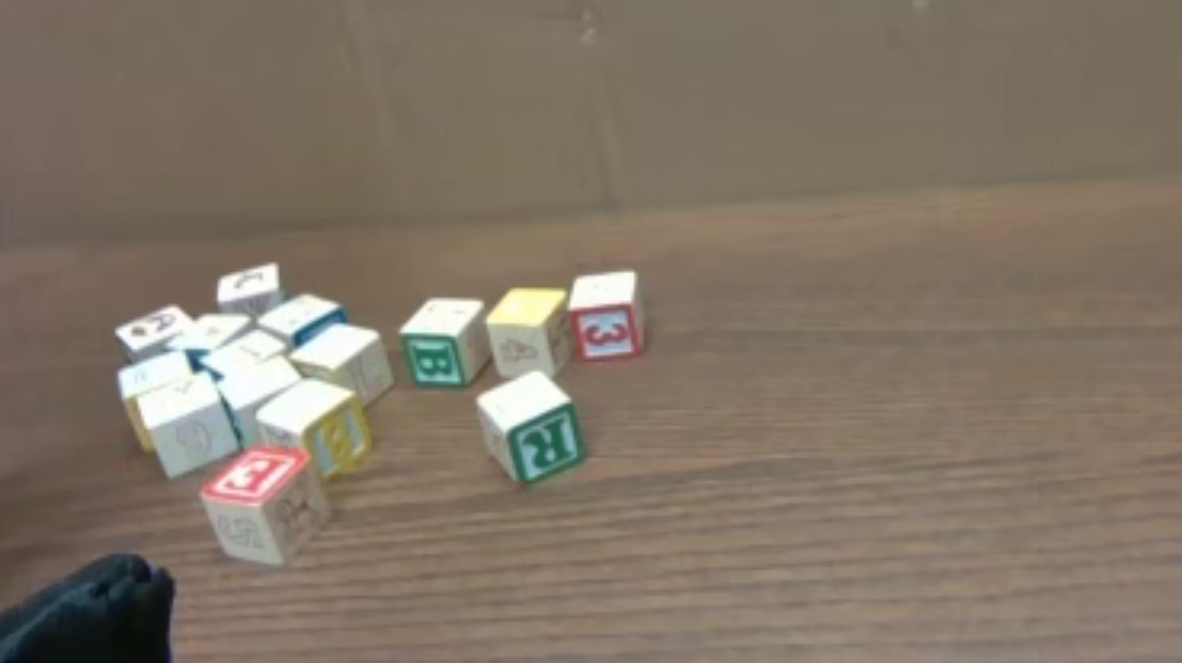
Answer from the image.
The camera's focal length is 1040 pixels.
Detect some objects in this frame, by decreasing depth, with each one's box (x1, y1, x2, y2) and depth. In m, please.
1. white letter block: [215, 263, 285, 317]; 0.539 m
2. white letter block: [115, 304, 189, 362]; 0.509 m
3. white letter block: [170, 314, 253, 368]; 0.506 m
4. white letter block: [259, 295, 346, 349]; 0.502 m
5. white letter block: [199, 330, 285, 381]; 0.484 m
6. white letter block: [570, 272, 647, 362]; 0.483 m
7. white letter block: [400, 298, 490, 388]; 0.478 m
8. white letter block: [119, 352, 192, 452]; 0.474 m
9. white letter block: [487, 288, 573, 378]; 0.474 m
10. white letter block: [288, 323, 394, 407]; 0.468 m
11. white letter block: [218, 356, 301, 445]; 0.449 m
12. white letter block: [138, 372, 240, 477]; 0.443 m
13. white letter block: [256, 378, 372, 477]; 0.428 m
14. white letter block: [477, 372, 586, 484]; 0.405 m
15. white letter block: [202, 448, 330, 564]; 0.379 m

